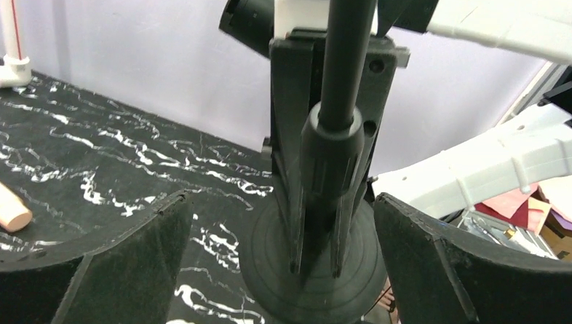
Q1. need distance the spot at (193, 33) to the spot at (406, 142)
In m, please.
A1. ~0.452m

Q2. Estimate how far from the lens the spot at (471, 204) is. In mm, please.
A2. ~321mm

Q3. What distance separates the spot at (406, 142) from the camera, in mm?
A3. ~627mm

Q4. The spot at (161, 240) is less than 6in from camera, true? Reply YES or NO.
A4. YES

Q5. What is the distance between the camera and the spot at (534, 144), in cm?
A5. ~28.6cm

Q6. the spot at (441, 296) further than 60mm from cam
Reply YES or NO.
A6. YES

